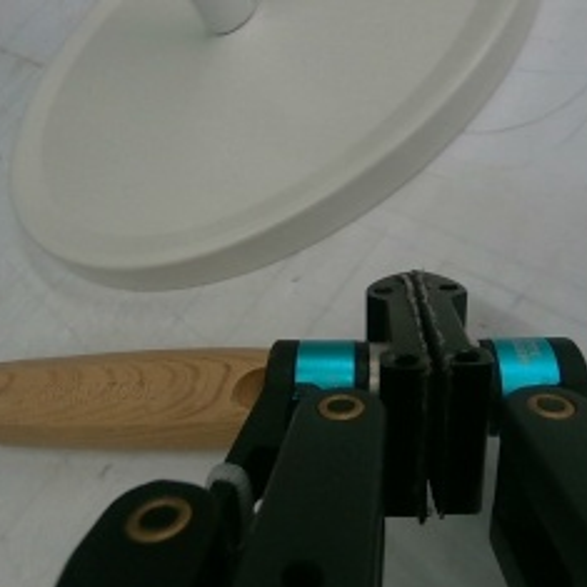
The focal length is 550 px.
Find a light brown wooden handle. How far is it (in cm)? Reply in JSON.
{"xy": [166, 398], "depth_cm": 10.8}
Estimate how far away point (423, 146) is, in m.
0.136
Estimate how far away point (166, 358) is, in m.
0.119
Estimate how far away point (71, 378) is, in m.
0.130
